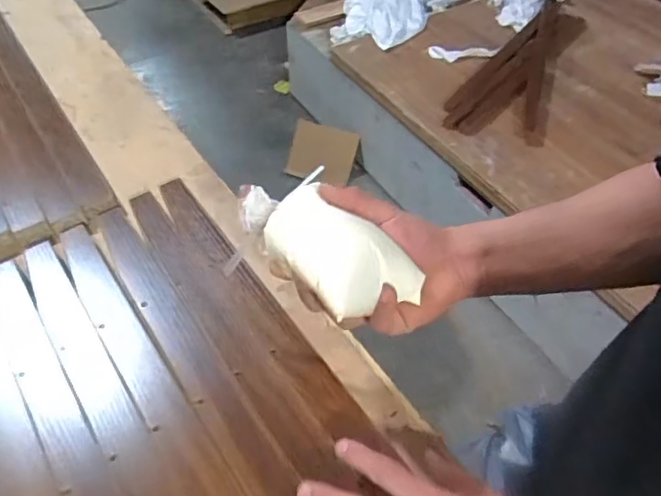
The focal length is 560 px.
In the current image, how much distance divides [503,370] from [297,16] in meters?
1.404

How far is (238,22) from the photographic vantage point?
2.615 m

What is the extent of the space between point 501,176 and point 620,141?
1.237 feet

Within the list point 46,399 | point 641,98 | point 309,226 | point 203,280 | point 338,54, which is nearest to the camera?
point 309,226

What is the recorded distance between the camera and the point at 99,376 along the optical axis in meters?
0.508

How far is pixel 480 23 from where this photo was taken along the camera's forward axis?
6.252 ft

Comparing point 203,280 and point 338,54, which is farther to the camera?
point 338,54

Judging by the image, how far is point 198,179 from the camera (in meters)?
0.709

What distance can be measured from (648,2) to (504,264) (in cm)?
214.4

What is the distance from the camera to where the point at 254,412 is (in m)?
0.487

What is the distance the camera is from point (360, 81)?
1.782 meters

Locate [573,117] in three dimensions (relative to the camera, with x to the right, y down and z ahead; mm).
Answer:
(684, -367, 1577)

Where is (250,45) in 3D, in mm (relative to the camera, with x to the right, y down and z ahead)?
(-369, -932, 2567)

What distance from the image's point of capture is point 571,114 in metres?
1.579

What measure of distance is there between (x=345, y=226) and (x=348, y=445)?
17.0 cm

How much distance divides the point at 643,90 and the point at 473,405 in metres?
1.056

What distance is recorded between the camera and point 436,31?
6.173 feet

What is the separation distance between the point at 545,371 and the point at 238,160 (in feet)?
4.136

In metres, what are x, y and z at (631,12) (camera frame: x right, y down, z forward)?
(1.075, -0.842, 2.000)

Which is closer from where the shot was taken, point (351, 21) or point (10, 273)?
point (10, 273)

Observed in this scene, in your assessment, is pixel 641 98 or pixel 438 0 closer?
pixel 641 98

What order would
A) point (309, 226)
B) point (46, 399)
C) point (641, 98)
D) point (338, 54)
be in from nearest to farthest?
point (309, 226) < point (46, 399) < point (641, 98) < point (338, 54)

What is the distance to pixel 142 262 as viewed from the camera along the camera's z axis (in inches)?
23.61
